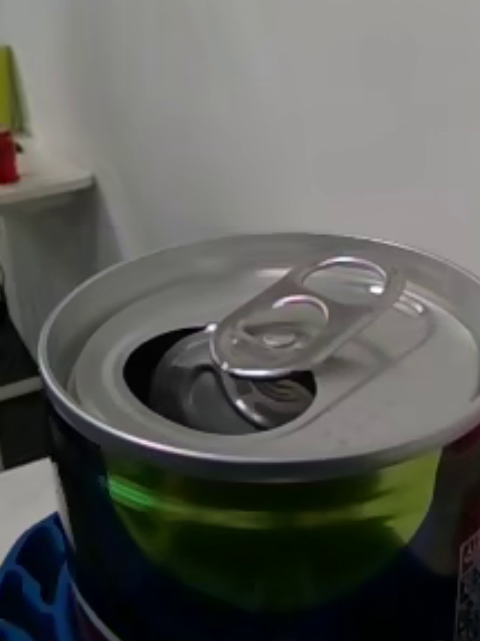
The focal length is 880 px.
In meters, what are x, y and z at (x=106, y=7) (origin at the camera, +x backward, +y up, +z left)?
(-1.302, 0.475, 0.203)

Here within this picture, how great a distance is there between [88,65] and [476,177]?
1.02m

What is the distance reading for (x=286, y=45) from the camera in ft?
2.63

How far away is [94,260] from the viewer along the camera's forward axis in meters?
1.79

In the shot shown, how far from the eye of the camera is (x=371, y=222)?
2.446 feet

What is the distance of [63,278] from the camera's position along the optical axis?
2166 millimetres

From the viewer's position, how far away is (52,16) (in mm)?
1618

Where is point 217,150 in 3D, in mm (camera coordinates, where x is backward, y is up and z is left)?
(-1035, 203, 26)

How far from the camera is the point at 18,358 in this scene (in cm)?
314.8

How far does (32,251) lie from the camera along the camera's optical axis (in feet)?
8.26

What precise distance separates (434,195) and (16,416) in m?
2.28

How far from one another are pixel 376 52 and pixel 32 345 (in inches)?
102.83

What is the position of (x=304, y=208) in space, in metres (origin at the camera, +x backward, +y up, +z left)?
(-0.857, 0.110, -0.064)

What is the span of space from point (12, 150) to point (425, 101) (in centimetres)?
111.4

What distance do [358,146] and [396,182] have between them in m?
0.06

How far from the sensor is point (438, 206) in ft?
2.12

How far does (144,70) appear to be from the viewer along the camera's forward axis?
1.21 m

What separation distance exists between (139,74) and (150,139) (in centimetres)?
9.3
